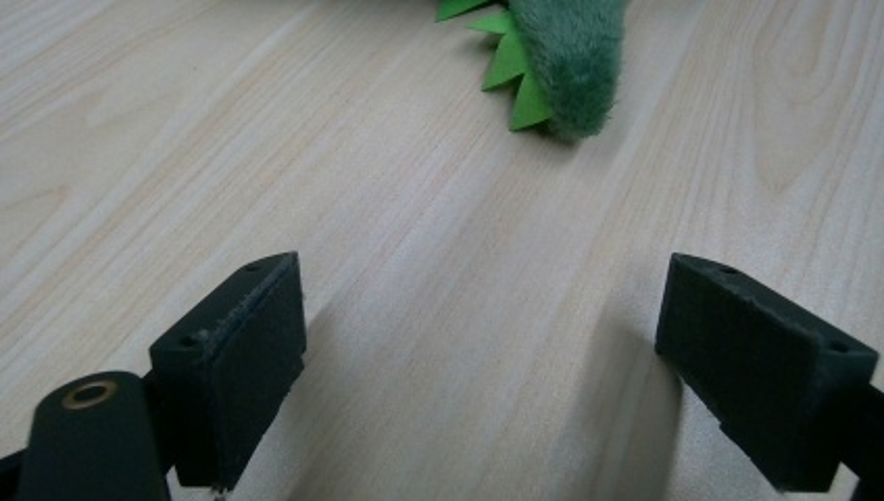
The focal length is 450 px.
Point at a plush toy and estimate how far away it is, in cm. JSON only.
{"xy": [557, 57], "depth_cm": 11.7}
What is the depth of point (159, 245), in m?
0.115
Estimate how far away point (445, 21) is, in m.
0.157
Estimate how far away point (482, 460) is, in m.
0.092
